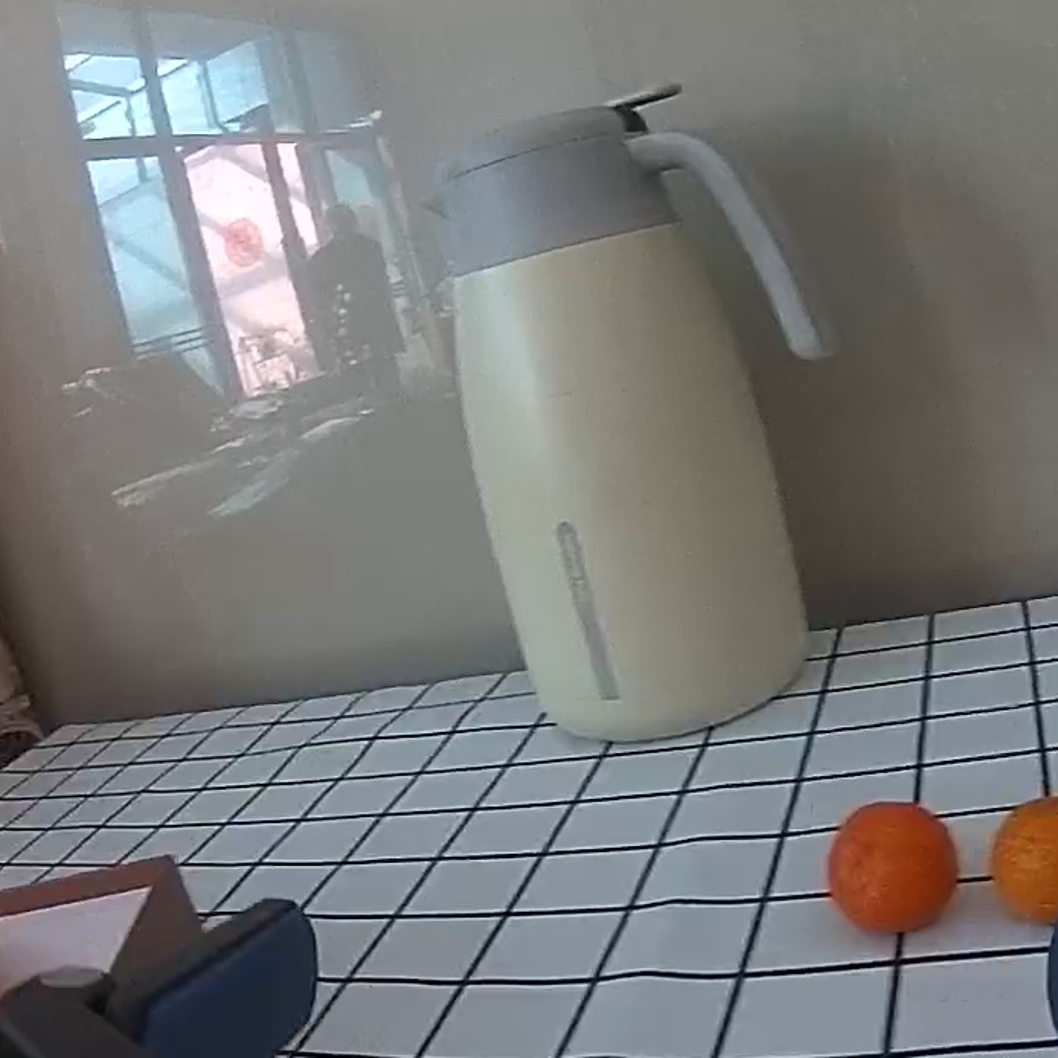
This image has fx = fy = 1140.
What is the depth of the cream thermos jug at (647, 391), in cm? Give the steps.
Physical size ≈ 26.4 cm
Edge pixels: (584, 108), (722, 719)
Apparent size = √((722 − 584)² + (719 − 108)²) = 626 px
Depth = focal length × physical size ÷ apparent size = 1140 × 26.4 ÷ 626 = 48.1 cm
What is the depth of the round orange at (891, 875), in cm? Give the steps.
Physical size ≈ 3.8 cm
Edge pixels: (891, 802), (891, 933)
Apparent size = 933 − 802 = 131 px
Depth = focal length × physical size ÷ apparent size = 1140 × 3.8 ÷ 131 = 33.1 cm
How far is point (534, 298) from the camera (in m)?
0.443
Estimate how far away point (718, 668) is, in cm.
48.6
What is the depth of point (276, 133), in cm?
57.8
